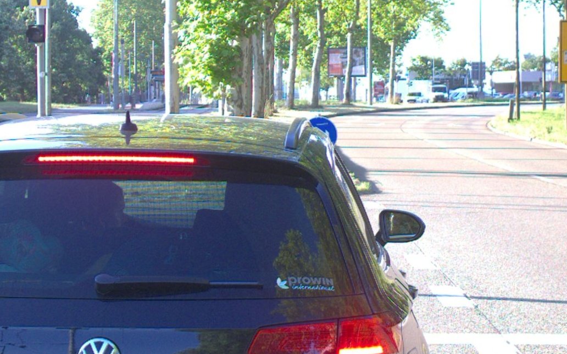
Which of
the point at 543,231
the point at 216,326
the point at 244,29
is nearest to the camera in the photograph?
the point at 216,326

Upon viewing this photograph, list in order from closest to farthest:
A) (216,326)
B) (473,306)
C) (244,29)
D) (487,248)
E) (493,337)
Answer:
(216,326)
(493,337)
(473,306)
(487,248)
(244,29)

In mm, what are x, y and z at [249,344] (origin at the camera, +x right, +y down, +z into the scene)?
(-85, 419, 4765)

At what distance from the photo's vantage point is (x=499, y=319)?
13.0m

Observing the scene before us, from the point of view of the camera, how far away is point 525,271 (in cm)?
1683

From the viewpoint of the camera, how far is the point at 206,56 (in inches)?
1605

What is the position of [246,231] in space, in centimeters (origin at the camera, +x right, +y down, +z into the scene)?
(-9, 14, 488)

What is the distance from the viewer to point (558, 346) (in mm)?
11822

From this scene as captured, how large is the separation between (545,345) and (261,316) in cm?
717

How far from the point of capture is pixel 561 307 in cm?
1395

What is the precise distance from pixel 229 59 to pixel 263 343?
36.1m

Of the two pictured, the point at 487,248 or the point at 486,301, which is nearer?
the point at 486,301

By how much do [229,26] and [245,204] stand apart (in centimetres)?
3609

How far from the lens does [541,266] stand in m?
17.4

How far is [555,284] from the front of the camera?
621 inches

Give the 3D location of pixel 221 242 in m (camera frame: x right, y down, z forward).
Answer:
(-0.16, 0.17, 4.84)

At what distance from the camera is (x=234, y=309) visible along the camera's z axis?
15.8ft

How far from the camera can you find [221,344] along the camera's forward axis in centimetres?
476

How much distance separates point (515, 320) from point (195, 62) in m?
28.2

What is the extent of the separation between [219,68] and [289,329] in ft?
117

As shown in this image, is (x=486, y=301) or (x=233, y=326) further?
(x=486, y=301)

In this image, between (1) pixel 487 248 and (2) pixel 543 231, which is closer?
(1) pixel 487 248

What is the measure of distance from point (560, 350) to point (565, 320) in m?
1.67
